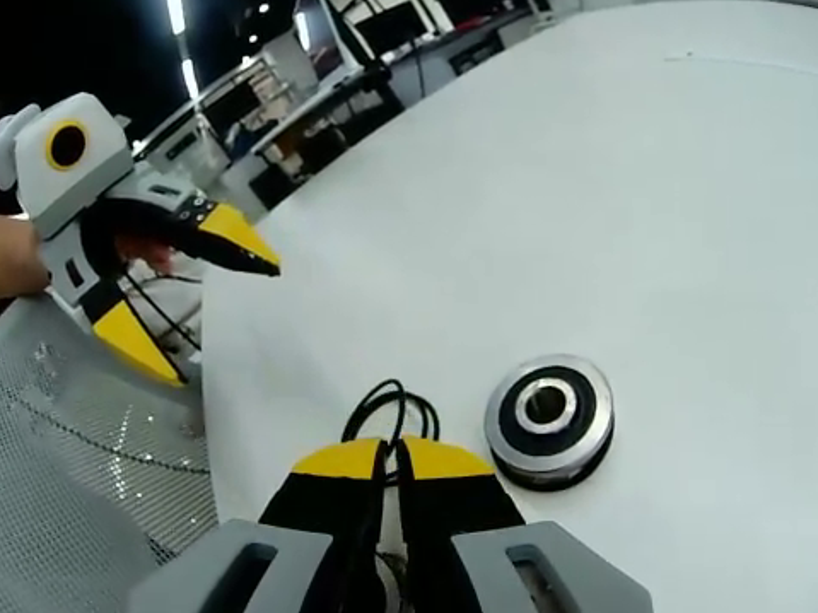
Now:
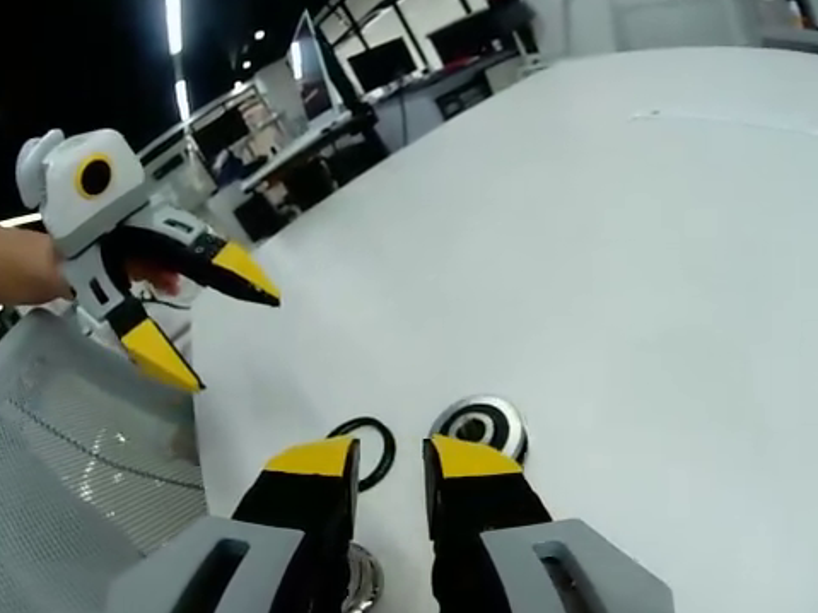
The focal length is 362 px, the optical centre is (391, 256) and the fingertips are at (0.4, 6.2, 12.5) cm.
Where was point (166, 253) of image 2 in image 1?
[154, 224]
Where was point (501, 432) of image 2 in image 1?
[585, 401]
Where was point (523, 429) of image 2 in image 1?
[610, 396]
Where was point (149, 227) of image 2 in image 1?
[132, 197]
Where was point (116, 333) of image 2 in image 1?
[90, 320]
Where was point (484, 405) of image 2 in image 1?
[559, 368]
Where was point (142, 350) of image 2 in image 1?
[113, 338]
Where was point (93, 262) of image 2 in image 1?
[71, 241]
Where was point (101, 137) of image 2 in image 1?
[74, 102]
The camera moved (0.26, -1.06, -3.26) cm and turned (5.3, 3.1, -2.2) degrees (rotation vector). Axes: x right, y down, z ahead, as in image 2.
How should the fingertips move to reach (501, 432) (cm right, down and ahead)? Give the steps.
In image 1: (585, 401)
Lens distortion: too large to triangulate
Depth by eye ≈ 13.1 cm
Right of the camera ≈ 4.5 cm
Down from the camera ≈ 7.2 cm
Offset = (right, down, depth) - fingertips = (4.5, 7.2, 13.1) - (0.4, 6.2, 12.5) = (4.1, 1.0, 0.6) cm
Would the fingertips close on that exact spot? maybe
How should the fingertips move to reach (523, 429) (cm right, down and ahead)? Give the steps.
In image 1: (610, 396)
Lens distortion: too large to triangulate
Depth by eye ≈ 13.2 cm
Right of the camera ≈ 5.5 cm
Down from the camera ≈ 7.2 cm
Offset = (right, down, depth) - fingertips = (5.5, 7.2, 13.2) - (0.4, 6.2, 12.5) = (5.1, 1.0, 0.7) cm
Would the fingertips close on that exact spot? no
